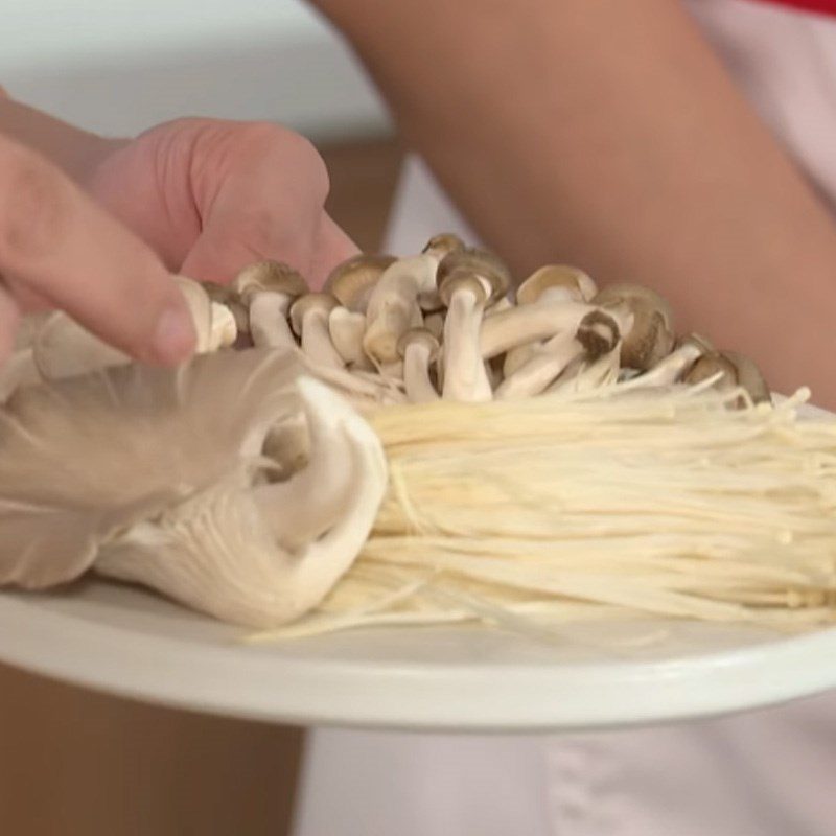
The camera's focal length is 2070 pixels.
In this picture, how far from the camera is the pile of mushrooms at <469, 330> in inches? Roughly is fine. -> 18
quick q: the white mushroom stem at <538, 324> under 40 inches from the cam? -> Yes
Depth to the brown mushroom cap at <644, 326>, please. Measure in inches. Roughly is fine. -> 18
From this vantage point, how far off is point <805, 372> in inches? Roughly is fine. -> 23
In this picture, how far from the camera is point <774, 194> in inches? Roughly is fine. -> 24
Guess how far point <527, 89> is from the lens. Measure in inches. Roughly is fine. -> 24
